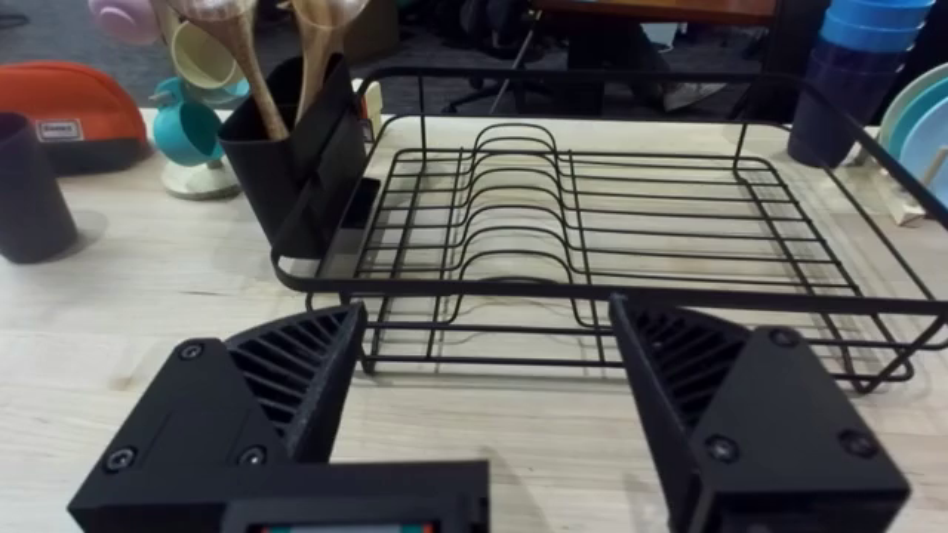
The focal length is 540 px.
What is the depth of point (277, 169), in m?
0.339
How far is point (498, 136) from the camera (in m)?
0.602
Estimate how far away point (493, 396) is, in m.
0.340
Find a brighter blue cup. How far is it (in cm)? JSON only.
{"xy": [856, 37], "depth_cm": 47.7}
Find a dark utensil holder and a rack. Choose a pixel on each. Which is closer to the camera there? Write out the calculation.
Dark utensil holder: pixel (317, 157), depth ≈ 37.3 cm
Rack: pixel (528, 222), depth ≈ 47.9 cm
Comparison: 37.3 < 47.9
Answer: dark utensil holder
